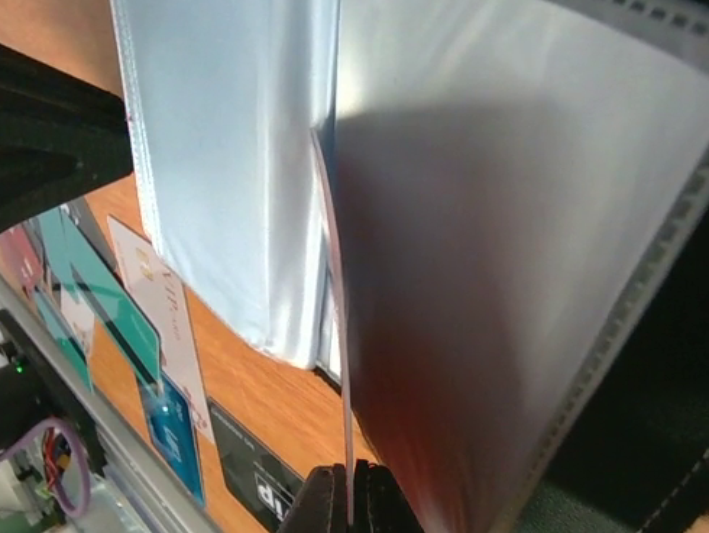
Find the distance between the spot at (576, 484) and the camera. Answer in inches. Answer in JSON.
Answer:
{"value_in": 3.7}
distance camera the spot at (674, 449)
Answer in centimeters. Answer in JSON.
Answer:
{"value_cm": 7.8}
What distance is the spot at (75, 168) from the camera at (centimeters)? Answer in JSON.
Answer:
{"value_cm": 15.2}
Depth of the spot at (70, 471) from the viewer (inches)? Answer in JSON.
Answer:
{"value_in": 16.3}
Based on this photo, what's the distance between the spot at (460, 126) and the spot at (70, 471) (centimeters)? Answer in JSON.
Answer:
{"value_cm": 44.0}
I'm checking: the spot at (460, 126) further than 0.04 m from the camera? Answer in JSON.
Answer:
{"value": true}
